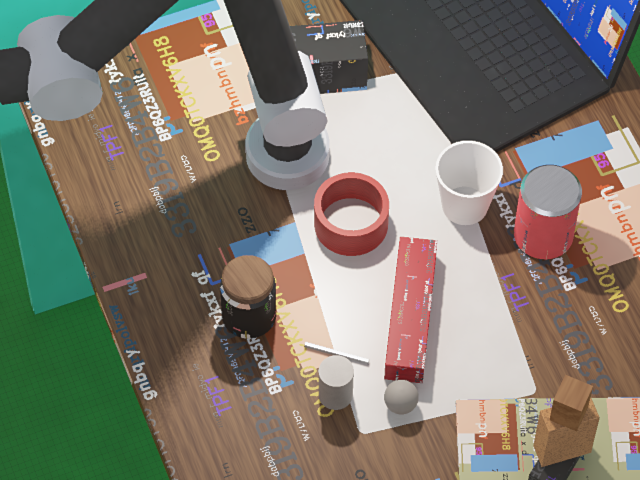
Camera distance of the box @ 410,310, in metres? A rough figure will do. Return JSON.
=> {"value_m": 2.8}
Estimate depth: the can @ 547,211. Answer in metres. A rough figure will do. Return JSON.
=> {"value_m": 2.8}
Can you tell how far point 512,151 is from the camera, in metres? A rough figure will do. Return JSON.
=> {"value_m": 3.0}
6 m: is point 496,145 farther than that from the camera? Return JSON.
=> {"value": false}
